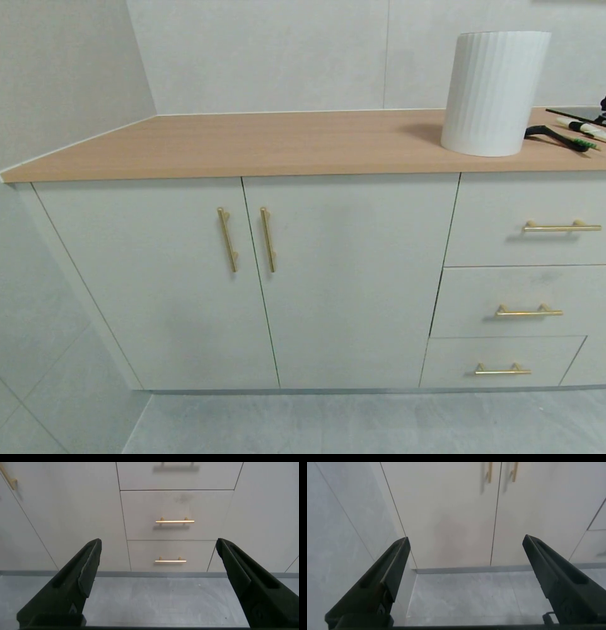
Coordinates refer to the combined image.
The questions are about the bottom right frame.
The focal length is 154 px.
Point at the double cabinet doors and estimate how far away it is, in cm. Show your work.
Position in the image: (447, 517)
Opposite edges: (399, 515), (594, 515)
Size in pixels = 594 - 399 = 195 px
Actual size ≈ 77.0 cm
Depth = focal length · actual size / size in pixels = 154 · 77.0 / 195 = 60.8 cm
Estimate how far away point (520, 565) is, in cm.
83.2
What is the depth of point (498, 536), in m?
0.67
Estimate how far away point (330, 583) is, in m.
0.34
